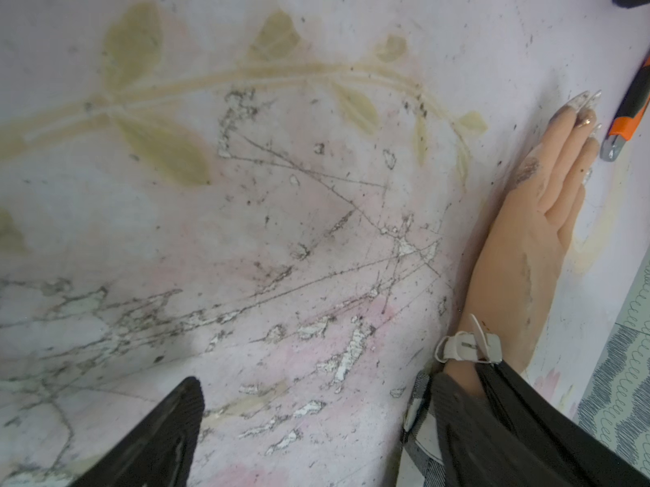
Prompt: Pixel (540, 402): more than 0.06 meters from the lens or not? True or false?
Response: true

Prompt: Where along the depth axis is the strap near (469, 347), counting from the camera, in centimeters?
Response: roughly 17.2 centimeters

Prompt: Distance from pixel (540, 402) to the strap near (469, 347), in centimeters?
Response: roughly 3.9 centimeters

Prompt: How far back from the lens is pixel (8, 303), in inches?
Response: roughly 2.9 inches

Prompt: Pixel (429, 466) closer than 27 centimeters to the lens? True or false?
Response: true

